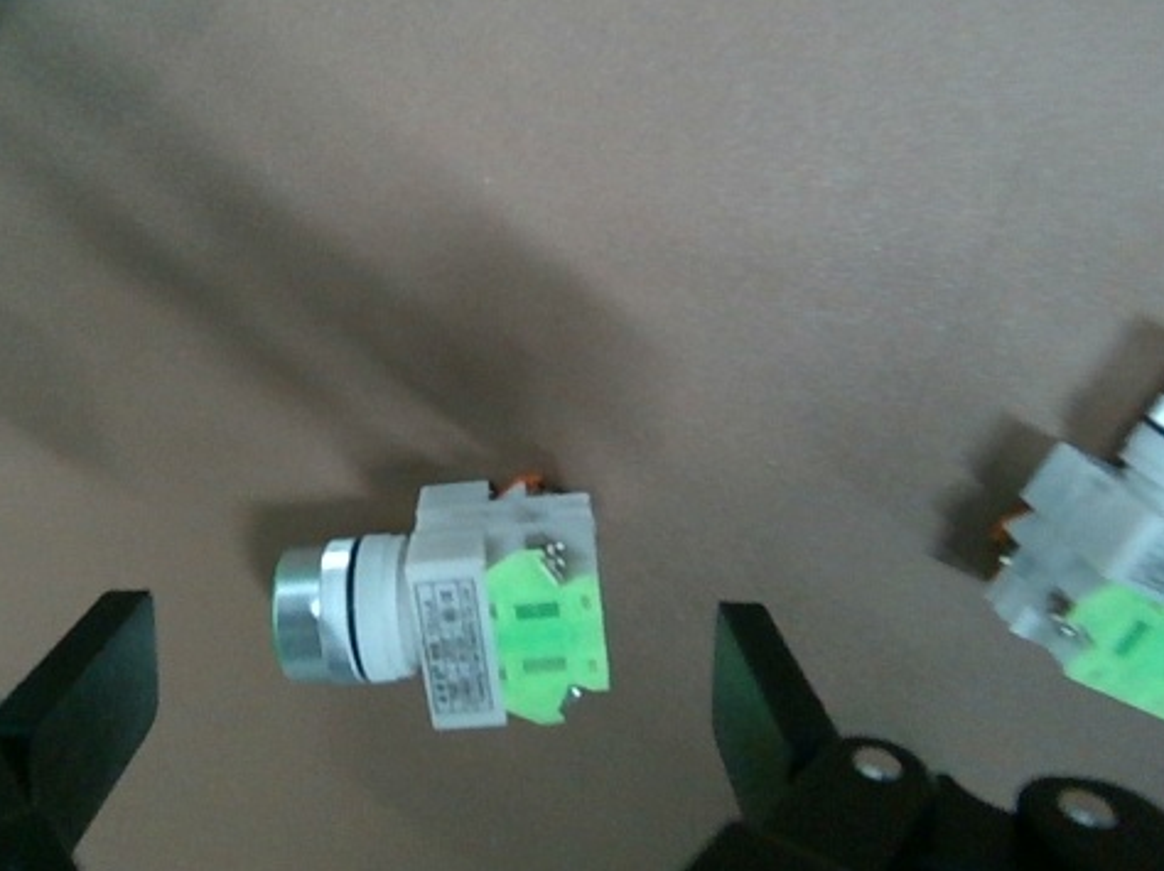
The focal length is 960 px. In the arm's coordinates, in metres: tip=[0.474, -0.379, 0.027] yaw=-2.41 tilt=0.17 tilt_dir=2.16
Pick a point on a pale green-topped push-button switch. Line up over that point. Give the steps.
Pale green-topped push-button switch: at (440, 617)
Going straight down, the gripper lands at: (441, 626)
Offset right in the image ~ 0.001 m
Offset up in the image ~ 0.002 m
Image right, in the arm's axes = (cos(yaw), sin(yaw)) = (cos(-2.41), sin(-2.41)) = (-0.744, -0.668)
Image up, in the arm's axes = (-sin(yaw), cos(yaw)) = (0.668, -0.744)
Move = offset right * image right + offset up * image up = 0.001 * (-0.744, -0.668) + 0.002 * (0.668, -0.744) = (0.001, -0.002) m
Goal = tip + move = (0.474, -0.379) + (0.001, -0.002) = (0.475, -0.381) m
Distance to move = sqrt(0.001**2 + (-0.002)**2) = 0.002 m
Lined up to begin with (within 0.02 m)? 0.002 < 0.02, so yes
